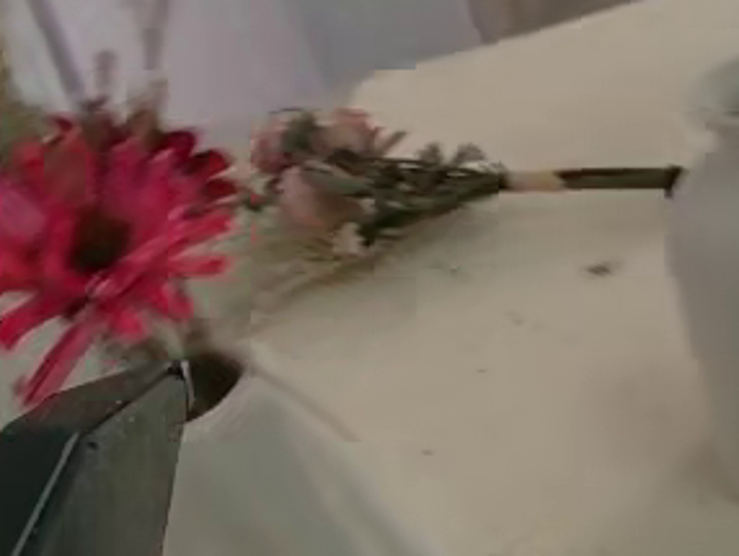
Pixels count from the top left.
- Is the point at (3, 115) located more distant from the camera compared to the point at (267, 275)?
- no
- What's the distance from my viewpoint to the point at (347, 523)?
- 24.6 centimeters
- Is the point at (270, 531) at less than 15 centimeters from the camera?
- no
